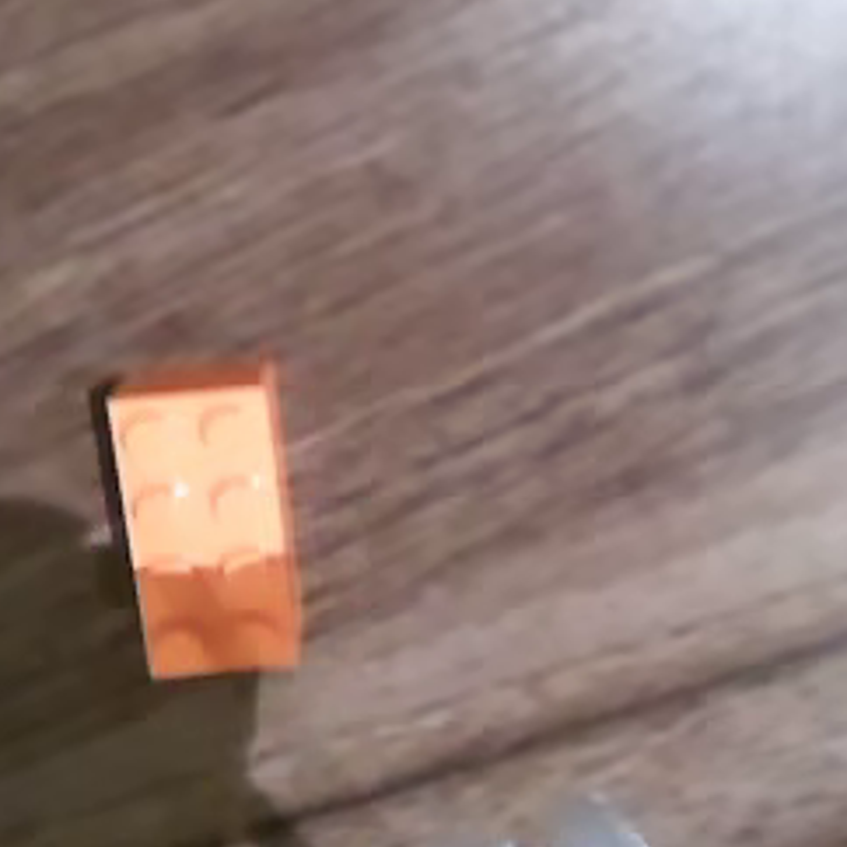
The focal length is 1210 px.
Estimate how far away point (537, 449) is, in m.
0.146
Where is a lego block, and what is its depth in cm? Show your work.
Pixel: (190, 435)
Edge pixels: (182, 373), (219, 668)
Apparent span = sqrt((219 - 182)^2 + (668 - 373)^2) = 297 px
True span: about 3.5 cm
Distance from the camera = focal length * true span / apparent span = 1210 * 3.5 / 297 = 14.3 cm
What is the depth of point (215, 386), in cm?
13.2
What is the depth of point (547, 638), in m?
0.153
